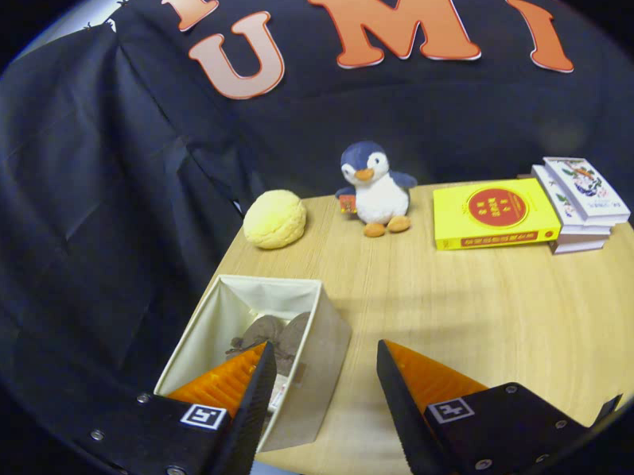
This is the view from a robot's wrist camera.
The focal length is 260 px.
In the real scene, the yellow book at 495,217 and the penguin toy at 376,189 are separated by 25.5 cm, point to point.
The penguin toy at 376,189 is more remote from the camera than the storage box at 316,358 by 24.5 cm.
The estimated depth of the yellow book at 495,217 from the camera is 42.6 cm.
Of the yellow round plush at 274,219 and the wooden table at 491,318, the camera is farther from the yellow round plush.
